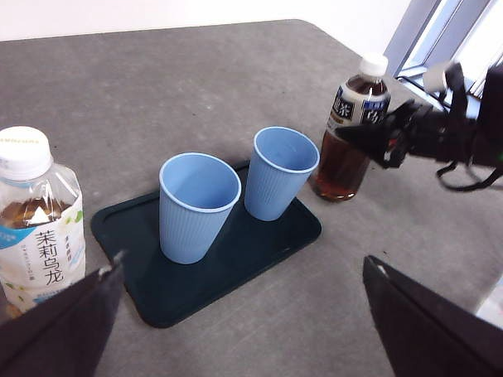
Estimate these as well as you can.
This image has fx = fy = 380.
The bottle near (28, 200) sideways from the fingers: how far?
133 mm left, more or less.
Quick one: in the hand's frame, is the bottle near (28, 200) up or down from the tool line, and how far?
It's 23 mm down in the gripper's frame.
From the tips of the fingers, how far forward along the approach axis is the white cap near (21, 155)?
I'd say 102 mm.
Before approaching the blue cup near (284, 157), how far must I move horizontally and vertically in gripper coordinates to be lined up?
It's 53 mm right and 78 mm down.
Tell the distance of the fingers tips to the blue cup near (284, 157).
That's about 384 mm.
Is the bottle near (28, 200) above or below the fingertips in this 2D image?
In the 2D image, the bottle near (28, 200) is above the fingertips.
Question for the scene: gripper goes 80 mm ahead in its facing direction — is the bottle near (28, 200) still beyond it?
yes
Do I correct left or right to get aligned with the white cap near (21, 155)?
I'd say left.
